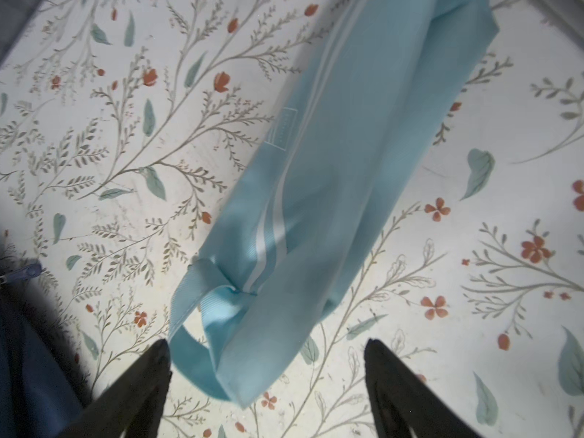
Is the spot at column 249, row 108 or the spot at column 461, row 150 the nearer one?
The spot at column 461, row 150 is in front.
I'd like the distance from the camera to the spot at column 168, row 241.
Its depth is about 8.0 in.
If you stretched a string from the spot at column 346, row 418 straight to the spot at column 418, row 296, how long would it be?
Roughly 3.5 in in a straight line.
